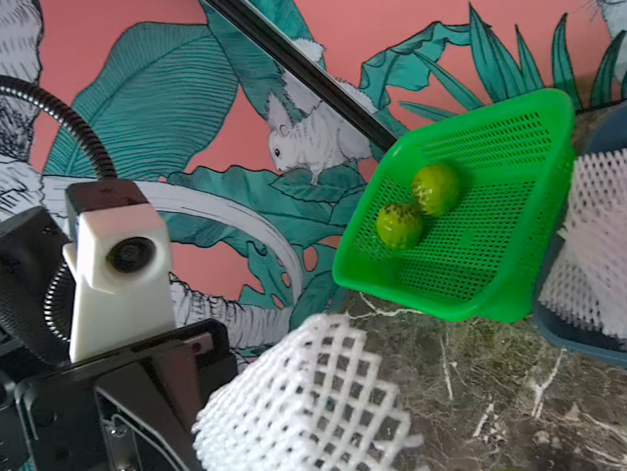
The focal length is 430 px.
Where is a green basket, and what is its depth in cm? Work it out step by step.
Position in the image: (468, 274)
Opposite edges: (423, 312), (488, 106)
Apparent size = √((488 - 423)² + (312 - 106)²) = 216 px
Actual size ≈ 26.8 cm
Distance from the camera = focal length × actual size / apparent size = 430 × 26.8 / 216 = 53.4 cm
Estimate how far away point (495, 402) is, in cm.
45.5
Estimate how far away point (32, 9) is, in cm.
61.1
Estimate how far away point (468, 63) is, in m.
0.62
